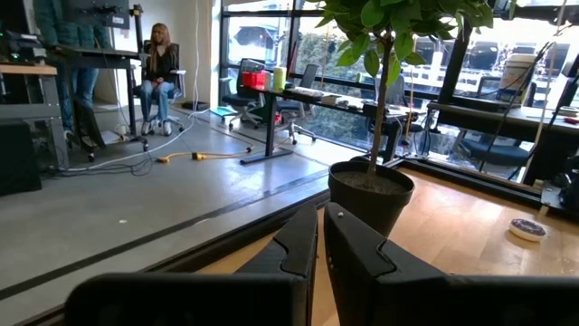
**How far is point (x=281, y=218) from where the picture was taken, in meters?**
Around 0.412 meters

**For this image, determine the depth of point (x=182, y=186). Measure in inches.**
Around 72.3 inches

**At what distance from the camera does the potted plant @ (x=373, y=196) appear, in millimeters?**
Around 349 millimeters

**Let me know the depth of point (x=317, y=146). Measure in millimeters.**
Around 2884 millimeters

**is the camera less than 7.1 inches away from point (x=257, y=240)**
No

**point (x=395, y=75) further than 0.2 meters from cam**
Yes

